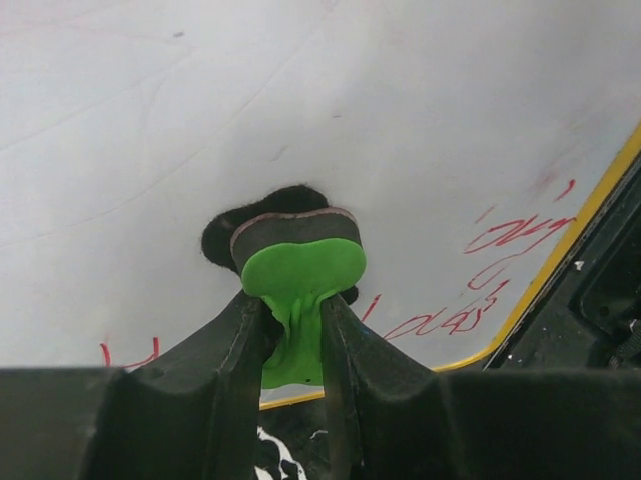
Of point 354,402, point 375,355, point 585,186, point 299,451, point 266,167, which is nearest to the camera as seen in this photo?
point 354,402

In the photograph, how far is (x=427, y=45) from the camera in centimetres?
9.8

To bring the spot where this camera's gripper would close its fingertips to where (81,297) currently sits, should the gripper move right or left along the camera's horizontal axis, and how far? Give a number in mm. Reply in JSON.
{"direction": "left", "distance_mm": 66}

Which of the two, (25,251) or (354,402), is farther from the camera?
(25,251)

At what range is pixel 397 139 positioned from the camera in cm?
11.5

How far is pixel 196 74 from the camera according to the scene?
0.296 ft

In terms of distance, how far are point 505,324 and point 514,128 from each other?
0.119 metres

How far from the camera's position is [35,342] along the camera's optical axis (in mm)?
146

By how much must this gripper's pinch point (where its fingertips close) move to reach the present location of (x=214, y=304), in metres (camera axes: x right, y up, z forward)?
(-0.027, -0.004, 0.002)

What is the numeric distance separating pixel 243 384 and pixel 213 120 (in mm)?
60

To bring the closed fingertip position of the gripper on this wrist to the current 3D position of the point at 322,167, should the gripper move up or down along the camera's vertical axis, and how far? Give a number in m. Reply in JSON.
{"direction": "up", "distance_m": 0.039}

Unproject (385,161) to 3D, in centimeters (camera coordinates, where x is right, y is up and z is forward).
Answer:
(1.7, 2.1, 11.9)

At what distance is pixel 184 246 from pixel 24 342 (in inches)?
2.89

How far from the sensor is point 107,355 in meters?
0.159

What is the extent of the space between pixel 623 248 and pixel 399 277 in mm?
188

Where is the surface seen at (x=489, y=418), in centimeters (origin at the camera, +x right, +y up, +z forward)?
(1.2, -1.3, 3.2)

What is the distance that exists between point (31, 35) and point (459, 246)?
0.446 feet

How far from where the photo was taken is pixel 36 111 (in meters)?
0.088

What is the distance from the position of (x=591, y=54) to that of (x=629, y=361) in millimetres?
220

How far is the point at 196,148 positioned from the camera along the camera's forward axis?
10.4cm

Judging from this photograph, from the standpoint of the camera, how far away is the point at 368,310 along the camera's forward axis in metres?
0.177

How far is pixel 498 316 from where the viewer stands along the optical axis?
0.665 ft

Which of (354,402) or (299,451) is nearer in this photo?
(354,402)

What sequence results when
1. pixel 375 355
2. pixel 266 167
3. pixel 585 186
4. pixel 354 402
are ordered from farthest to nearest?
pixel 585 186 → pixel 266 167 → pixel 375 355 → pixel 354 402

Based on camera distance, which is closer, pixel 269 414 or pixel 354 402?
pixel 354 402

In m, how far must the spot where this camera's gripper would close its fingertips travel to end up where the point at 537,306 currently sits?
0.193

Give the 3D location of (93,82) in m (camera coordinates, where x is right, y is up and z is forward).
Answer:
(-0.047, 0.033, 0.087)
